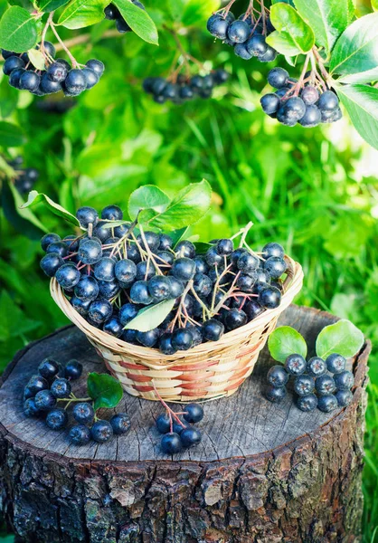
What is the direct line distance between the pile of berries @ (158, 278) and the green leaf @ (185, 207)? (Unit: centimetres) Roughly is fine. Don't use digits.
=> Four centimetres
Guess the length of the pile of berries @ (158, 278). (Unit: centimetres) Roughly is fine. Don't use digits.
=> Thirteen centimetres
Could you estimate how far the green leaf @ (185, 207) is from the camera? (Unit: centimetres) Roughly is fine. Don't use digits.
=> Forty-nine centimetres
